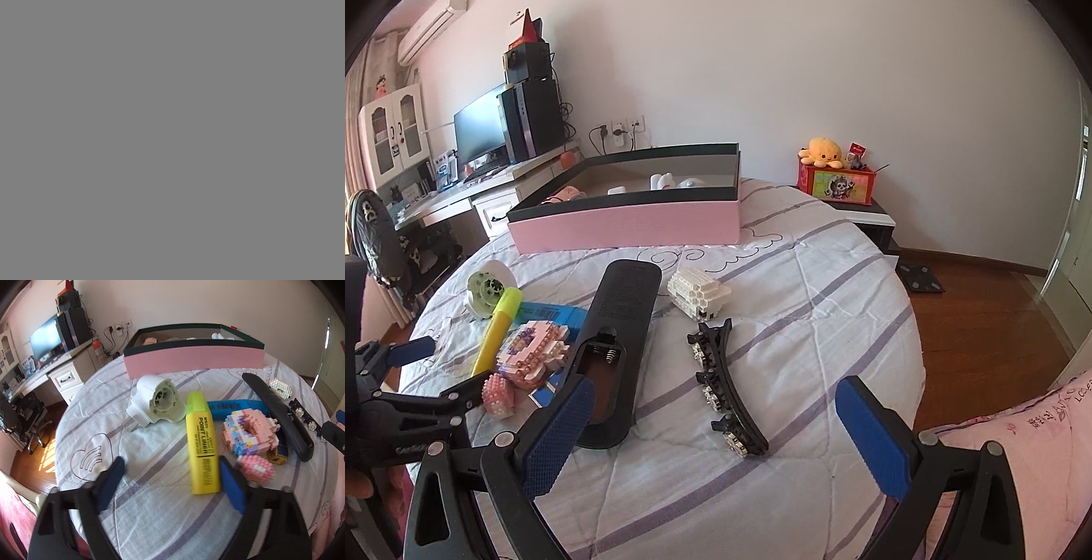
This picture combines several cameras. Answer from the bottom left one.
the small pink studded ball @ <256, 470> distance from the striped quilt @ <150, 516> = 9.1 cm
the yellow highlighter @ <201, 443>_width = 2.4 cm
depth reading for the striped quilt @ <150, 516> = 8.5 cm
